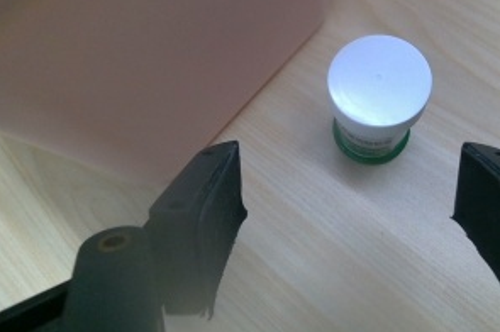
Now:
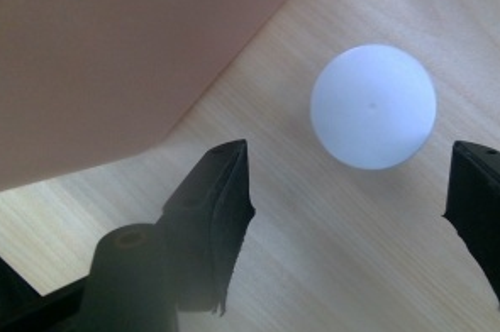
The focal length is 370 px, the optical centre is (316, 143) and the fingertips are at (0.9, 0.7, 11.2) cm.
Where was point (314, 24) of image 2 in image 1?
[321, 70]
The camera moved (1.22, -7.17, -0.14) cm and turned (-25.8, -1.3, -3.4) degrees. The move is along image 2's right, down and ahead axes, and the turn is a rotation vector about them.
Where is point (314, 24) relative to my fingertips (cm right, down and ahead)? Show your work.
In image 1: (321, 70)
Lens distortion: small
Without the rotation = (321, 70) rotated by (25.8, 1.3, 3.4) degrees = (343, -135)
Disparity in y = -135 − 24 = -159 px
Pixels from centre = -135 − 143 = -278 px
Depth = (focal length × move down − pixels from centre × move ahead) ÷ disparity = (370 × (-7.17) − (-278) × (-0.14)) ÷ (-159) = (-2652.9 − 38.92) ÷ (-159) = -2691.82 ÷ (-159) = 16.9 cm
Right of the camera = (x − centre x) × depth ÷ focal length = (314 − 316) × 16.9 ÷ 370 = -0.1 cm
Down from the camera = (y − centre y) × depth ÷ focal length = (24 − 143) × 16.9 ÷ 370 = -5.4 cm
Offset = (right, down, depth) − fingertips = (-0.1, -5.4, 16.9) − (0.9, 0.7, 11.2) = (-1.0, -6.1, 5.7) cm
Between the fingers? no
